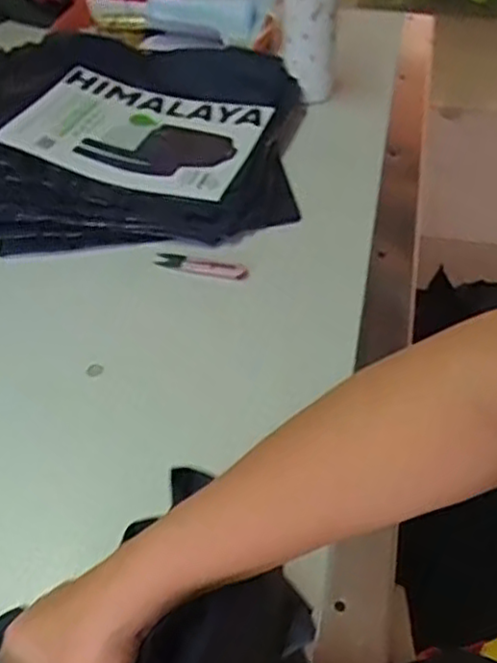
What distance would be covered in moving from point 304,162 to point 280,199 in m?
0.053

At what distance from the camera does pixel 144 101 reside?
936 mm

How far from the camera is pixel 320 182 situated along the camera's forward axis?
799mm

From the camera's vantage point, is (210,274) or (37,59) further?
(37,59)

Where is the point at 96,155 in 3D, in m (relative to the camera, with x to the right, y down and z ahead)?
(-0.183, -0.210, 0.846)

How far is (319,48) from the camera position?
91.8 centimetres

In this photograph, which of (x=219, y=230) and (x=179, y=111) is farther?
(x=179, y=111)

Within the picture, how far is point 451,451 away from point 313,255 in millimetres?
475

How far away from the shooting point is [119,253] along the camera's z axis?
74.5 cm

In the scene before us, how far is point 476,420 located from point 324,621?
0.863 feet

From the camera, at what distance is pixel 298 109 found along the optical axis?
96.1cm

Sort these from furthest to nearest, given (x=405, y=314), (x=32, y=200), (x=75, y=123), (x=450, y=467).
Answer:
(x=75, y=123)
(x=32, y=200)
(x=405, y=314)
(x=450, y=467)

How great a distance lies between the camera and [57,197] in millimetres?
791

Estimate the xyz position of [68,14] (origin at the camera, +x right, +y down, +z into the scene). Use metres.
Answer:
(-0.279, -0.489, 1.112)

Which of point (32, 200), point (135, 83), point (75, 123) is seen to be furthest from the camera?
point (135, 83)

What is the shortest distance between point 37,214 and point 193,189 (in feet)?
0.580

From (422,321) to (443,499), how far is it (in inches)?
37.09

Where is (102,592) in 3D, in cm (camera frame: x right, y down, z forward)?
(-7.2, 12.9, 32.9)

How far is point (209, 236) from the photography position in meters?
0.768

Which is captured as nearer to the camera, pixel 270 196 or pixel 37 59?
pixel 270 196

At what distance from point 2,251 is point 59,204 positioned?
8.3 centimetres

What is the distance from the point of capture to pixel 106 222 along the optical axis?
2.567ft

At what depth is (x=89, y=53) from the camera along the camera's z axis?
99.2 cm
